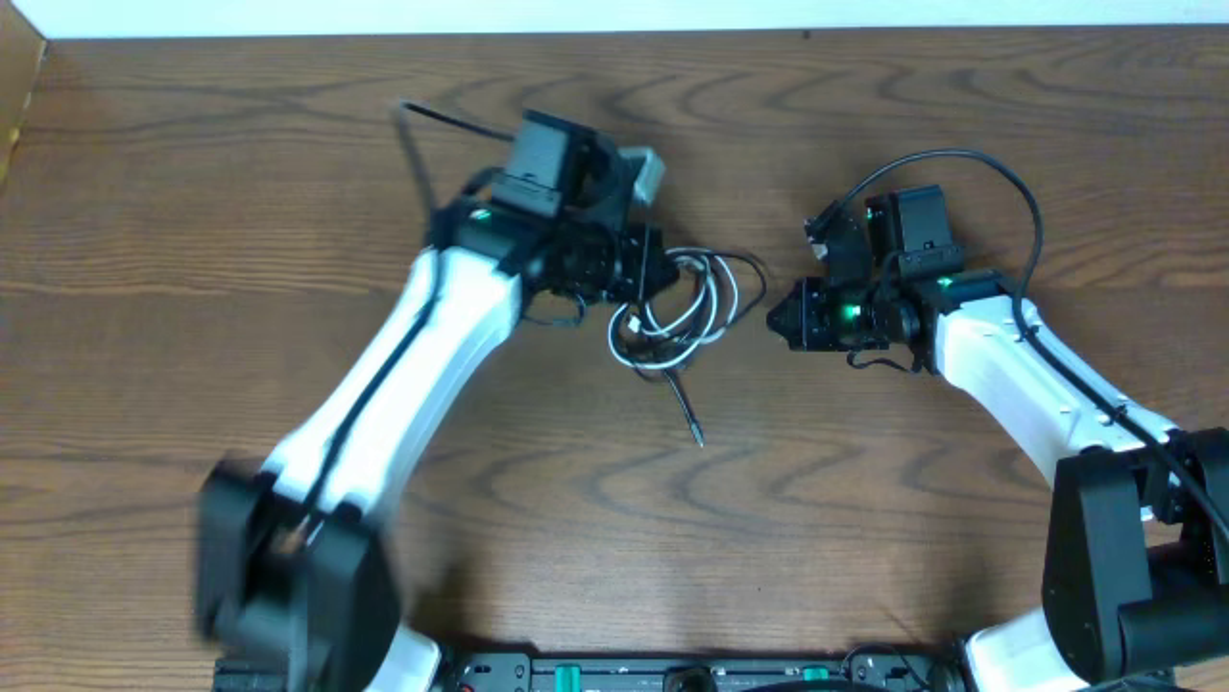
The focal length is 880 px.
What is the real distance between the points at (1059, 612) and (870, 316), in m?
0.320
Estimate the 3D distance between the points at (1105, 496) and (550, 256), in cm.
35.2
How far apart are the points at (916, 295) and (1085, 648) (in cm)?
26.6
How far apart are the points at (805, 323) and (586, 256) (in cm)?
21.9
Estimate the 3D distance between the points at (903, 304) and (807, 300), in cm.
13.5
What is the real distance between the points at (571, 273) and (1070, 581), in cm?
39.0
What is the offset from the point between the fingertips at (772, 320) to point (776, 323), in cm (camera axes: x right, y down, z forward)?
0.1, 0.4, -1.7
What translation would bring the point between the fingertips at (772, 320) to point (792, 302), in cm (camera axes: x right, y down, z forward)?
1.1, -1.5, -4.3
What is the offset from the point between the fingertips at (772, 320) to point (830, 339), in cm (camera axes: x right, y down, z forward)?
3.5, 2.0, -9.5
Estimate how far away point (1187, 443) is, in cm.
45.2
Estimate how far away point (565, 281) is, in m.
0.679
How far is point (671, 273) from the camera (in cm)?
78.7
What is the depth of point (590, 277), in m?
0.691
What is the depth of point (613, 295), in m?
0.717
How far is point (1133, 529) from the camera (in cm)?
44.0
